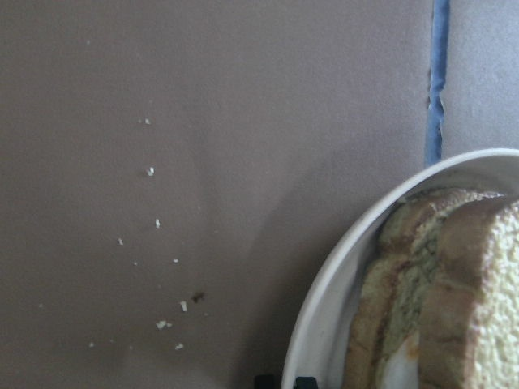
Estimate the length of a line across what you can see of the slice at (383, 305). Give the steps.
Real size ~ 8.6 cm
Edges: (345, 371), (452, 189)
Size in the image = sqrt((452 - 345)**2 + (371 - 189)**2) = 211 px
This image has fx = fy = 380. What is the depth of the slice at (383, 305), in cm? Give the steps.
Depth = focal length * real size / size in the image = 380 * 8.6 / 211 = 15.5 cm
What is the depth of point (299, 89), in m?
0.156
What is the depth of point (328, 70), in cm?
16.0
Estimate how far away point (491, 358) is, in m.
0.120
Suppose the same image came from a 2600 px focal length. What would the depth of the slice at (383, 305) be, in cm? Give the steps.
Depth = focal length * real size / size in the image = 2600 * 8.6 / 211 = 106.0 cm
